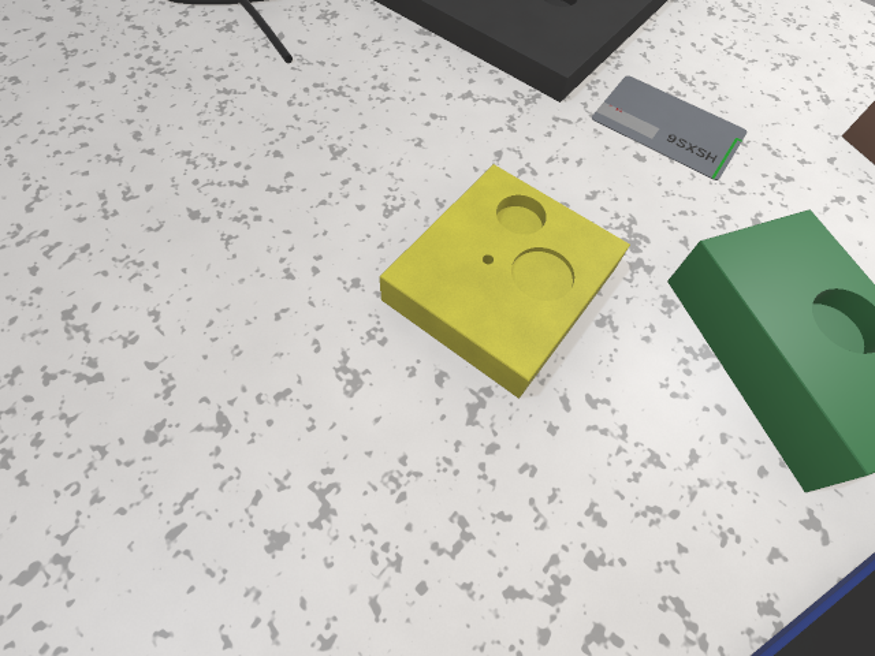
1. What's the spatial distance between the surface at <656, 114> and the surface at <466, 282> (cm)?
19.5 cm
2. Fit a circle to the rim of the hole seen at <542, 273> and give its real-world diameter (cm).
3.0 cm
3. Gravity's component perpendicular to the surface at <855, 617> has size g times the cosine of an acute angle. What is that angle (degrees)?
0 degrees
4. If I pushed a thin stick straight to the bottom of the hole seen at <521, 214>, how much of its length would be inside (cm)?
0.9 cm
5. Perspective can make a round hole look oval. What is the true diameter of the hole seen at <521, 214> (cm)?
2.5 cm
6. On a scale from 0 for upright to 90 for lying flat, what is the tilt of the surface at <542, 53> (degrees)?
89 degrees
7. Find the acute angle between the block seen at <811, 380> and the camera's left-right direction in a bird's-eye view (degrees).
70 degrees
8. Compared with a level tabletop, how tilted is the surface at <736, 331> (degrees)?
90 degrees
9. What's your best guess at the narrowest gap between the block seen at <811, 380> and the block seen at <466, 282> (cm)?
2.7 cm
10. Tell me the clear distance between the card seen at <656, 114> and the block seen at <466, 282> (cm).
9.2 cm
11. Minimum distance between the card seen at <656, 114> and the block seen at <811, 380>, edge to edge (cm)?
5.4 cm
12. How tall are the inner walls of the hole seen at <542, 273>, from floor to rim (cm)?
0.3 cm
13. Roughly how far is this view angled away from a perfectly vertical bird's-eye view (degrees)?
28 degrees
